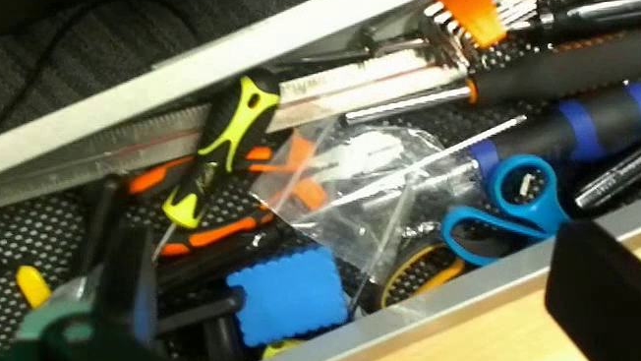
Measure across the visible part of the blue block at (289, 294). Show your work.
True span ≈ 6.8 cm
Endpoints: (238, 309), (341, 280)
Apparent span = √((341 − 238)² + (309 − 280)²) = 107 px
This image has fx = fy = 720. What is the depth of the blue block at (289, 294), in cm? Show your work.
Distance from the camera = focal length × true span / apparent span = 720 × 6.8 / 107 = 45.8 cm
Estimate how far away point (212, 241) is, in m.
0.465
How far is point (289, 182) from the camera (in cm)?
46.8
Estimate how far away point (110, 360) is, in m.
0.102
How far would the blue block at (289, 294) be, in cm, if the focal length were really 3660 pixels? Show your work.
Distance from the camera = focal length × true span / apparent span = 3660 × 6.8 / 107 = 232.6 cm
